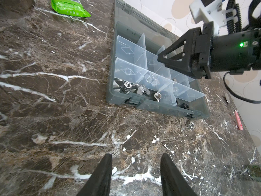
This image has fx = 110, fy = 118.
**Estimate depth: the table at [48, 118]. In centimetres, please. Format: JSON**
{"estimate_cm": 17.6}

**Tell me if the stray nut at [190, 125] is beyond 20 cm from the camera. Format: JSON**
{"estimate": true}

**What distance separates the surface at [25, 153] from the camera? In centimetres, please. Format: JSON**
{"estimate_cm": 15.0}

